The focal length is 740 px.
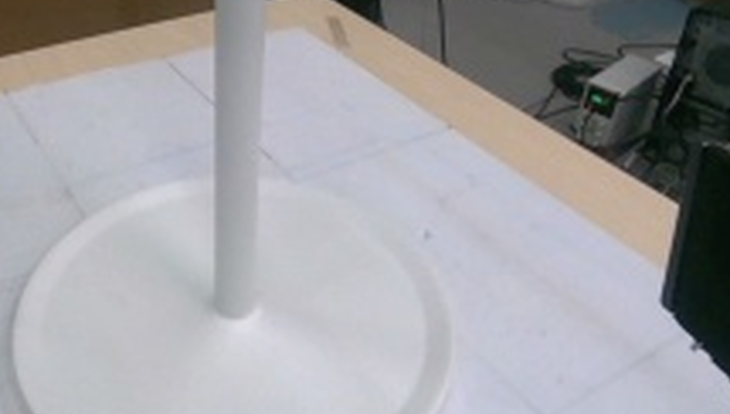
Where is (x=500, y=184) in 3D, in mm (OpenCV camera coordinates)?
(81, -15, 476)

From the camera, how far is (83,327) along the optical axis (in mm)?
333

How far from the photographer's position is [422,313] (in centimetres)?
36.5

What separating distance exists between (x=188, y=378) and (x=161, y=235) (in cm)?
9.8

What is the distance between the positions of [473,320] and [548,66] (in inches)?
72.83

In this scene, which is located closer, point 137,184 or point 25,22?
point 137,184

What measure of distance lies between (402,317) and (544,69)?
1.857 meters

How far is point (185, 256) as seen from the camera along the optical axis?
1.243 feet

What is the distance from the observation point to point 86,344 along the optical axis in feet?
1.066

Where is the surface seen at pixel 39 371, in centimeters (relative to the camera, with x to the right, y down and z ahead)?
(-14.2, 7.3, 31.0)

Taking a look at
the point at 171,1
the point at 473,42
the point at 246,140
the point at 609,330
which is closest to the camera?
the point at 246,140

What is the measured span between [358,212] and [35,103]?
258 millimetres

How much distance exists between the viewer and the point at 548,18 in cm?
239.1

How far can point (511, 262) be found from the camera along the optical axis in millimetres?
419

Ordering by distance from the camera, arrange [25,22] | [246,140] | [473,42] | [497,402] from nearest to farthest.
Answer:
1. [246,140]
2. [497,402]
3. [25,22]
4. [473,42]

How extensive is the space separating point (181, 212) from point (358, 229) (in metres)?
0.098

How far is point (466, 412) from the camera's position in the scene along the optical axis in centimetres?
33.8

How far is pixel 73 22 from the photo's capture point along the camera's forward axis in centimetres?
175.6

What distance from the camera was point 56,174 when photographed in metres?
0.438

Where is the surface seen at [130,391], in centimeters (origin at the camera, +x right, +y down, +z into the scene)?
(-10.0, 7.9, 30.9)

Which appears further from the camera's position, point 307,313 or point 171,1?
point 171,1

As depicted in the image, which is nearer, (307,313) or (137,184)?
(307,313)
